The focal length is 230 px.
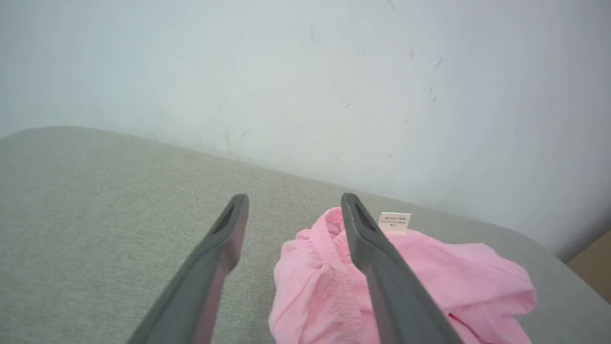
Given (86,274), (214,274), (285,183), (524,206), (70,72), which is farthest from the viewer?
(524,206)

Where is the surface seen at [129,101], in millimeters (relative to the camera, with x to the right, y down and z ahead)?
(-362, -137, 484)

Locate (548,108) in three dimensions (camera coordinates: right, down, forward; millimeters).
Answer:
(590, -142, 544)

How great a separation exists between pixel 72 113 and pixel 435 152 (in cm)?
83.4

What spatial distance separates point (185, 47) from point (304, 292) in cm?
47.5

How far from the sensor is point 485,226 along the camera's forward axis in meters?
0.511

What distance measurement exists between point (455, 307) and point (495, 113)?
53.6cm

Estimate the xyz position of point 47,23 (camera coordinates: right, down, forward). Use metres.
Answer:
(-0.468, -0.262, 0.400)

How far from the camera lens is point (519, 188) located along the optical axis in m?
0.674

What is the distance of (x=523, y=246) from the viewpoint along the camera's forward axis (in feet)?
1.573

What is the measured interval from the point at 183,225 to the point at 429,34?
1.733 ft

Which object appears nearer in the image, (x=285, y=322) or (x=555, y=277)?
(x=285, y=322)

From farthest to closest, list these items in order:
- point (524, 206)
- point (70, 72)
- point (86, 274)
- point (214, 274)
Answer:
point (524, 206)
point (70, 72)
point (86, 274)
point (214, 274)

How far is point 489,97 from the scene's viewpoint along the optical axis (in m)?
0.524

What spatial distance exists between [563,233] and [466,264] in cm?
100.0

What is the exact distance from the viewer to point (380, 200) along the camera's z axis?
0.449m

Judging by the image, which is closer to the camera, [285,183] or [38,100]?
[285,183]

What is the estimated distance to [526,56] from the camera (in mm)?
480

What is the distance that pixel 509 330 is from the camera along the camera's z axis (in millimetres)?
199

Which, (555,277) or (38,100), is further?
(38,100)

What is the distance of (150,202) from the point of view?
0.257 m

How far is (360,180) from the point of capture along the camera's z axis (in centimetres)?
62.4

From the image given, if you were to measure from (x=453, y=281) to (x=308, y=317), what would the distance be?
138 mm
